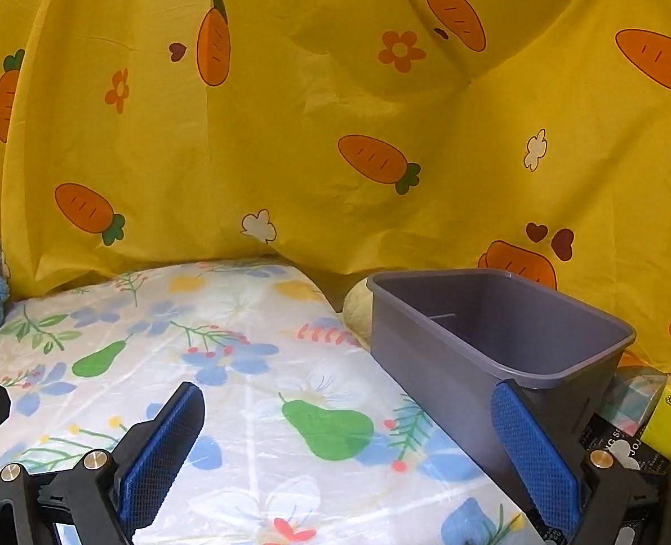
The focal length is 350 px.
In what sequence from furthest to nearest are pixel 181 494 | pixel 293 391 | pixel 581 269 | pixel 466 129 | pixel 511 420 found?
pixel 466 129 > pixel 581 269 > pixel 293 391 > pixel 181 494 > pixel 511 420

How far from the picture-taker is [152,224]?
1.790 ft

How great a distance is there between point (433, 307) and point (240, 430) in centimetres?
27.1

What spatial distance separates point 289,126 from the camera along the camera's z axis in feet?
1.902

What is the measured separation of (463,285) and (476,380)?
0.234 m

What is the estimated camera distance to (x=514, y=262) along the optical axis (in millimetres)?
529

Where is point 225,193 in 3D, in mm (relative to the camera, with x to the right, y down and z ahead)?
(-171, -124, 514)

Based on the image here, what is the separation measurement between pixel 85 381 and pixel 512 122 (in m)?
0.716

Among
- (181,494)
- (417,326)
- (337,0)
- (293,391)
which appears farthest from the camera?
(337,0)

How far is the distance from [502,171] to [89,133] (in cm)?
74.6

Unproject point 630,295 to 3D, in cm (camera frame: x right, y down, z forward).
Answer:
(40.4, 2.4, 34.9)

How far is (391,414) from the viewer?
27.1 centimetres

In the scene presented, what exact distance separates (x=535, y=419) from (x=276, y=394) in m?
0.260

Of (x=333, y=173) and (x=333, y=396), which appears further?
(x=333, y=173)

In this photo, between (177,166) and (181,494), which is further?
(177,166)

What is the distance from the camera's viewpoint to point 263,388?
310mm

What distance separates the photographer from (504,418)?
0.301 feet

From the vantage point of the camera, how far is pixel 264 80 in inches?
21.00

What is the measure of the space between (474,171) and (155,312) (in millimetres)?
597

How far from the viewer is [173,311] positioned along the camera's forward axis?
45.6 cm

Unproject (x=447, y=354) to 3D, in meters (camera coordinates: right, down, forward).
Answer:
(0.082, 0.060, 0.243)

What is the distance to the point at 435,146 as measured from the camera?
62.7 centimetres

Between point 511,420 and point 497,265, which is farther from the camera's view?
point 497,265
